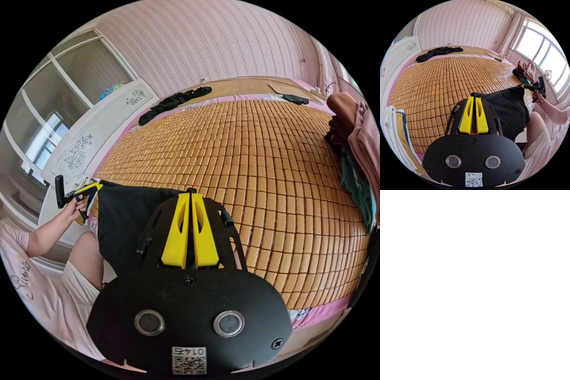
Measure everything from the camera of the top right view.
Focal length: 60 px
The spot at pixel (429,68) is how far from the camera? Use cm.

38.7 cm

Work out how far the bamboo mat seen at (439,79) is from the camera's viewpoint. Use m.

0.336 m

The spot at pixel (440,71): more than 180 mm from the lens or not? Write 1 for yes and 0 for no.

1

